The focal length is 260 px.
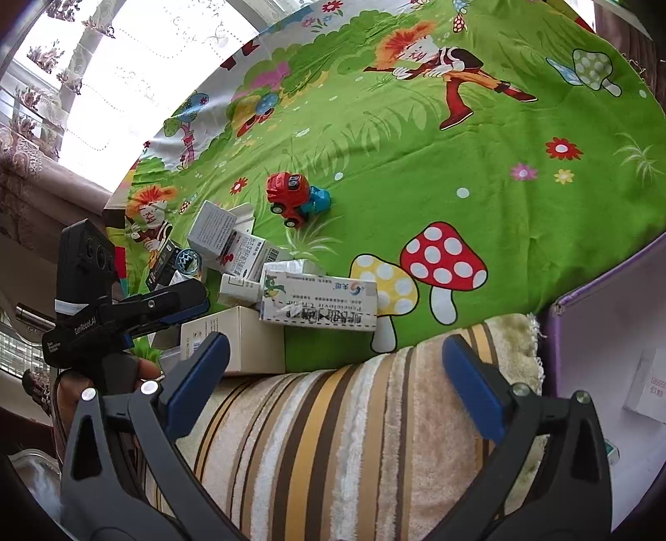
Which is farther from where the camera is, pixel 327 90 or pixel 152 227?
pixel 152 227

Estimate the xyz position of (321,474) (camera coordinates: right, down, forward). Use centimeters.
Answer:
(-0.7, 9.6, 8.5)

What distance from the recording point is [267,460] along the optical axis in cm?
9.9

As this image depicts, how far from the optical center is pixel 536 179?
0.14 metres

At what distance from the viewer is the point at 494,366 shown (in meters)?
0.08

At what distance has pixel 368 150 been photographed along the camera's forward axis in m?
0.24

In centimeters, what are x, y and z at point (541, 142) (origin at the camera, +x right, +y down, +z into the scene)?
(16.9, -9.6, 14.5)

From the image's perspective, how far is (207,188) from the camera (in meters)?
0.42

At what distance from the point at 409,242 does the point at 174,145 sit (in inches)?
24.12

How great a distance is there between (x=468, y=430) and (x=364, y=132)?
0.27 meters

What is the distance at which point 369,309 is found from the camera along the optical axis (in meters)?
0.16

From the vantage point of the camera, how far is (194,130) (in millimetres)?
488

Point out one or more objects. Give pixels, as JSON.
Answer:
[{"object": "purple bin", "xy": [600, 325]}]

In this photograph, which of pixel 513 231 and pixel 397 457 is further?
pixel 513 231

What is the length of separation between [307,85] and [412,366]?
17.74 inches

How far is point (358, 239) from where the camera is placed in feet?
0.68

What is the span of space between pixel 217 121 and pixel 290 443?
1.919 feet

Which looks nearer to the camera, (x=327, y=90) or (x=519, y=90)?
(x=519, y=90)
